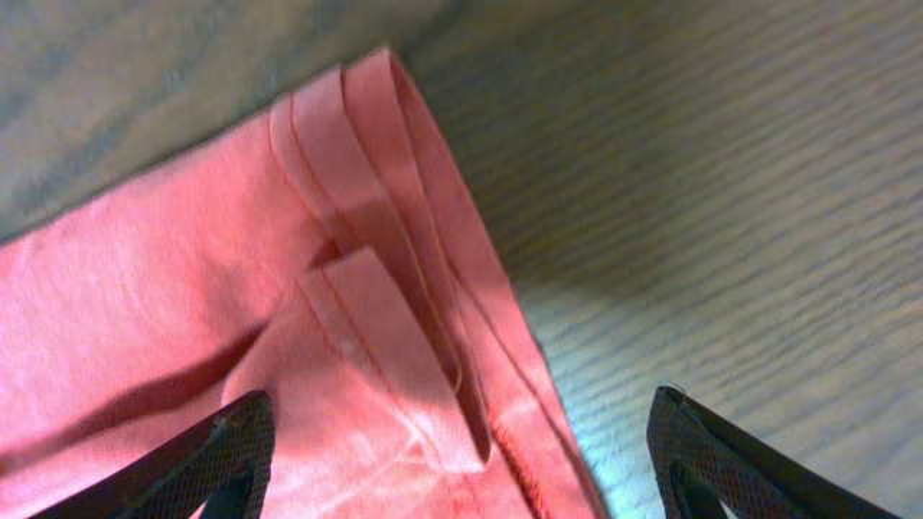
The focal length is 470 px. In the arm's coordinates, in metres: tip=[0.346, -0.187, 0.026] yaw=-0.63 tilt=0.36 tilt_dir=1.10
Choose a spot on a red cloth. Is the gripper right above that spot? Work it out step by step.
Red cloth: at (283, 268)
Spot straight below the gripper: (463, 380)
Error right in the image ≈ -0.049 m
Error up in the image ≈ 0.028 m
Image right, in the arm's axes = (cos(yaw), sin(yaw)) = (cos(-0.63), sin(-0.63)) = (0.808, -0.589)
Image up, in the arm's axes = (-sin(yaw), cos(yaw)) = (0.589, 0.808)
Move = error right · image right + error up · image up = -0.049 · (0.808, -0.589) + 0.028 · (0.589, 0.808) = (-0.023, 0.051) m
Goal = tip + move = (0.346, -0.187) + (-0.023, 0.051) = (0.323, -0.136) m
Distance to move = √((-0.023)² + 0.051²) = 0.056 m
Lined up (within 0.02 m)? 0.056 ≥ 0.02, so no
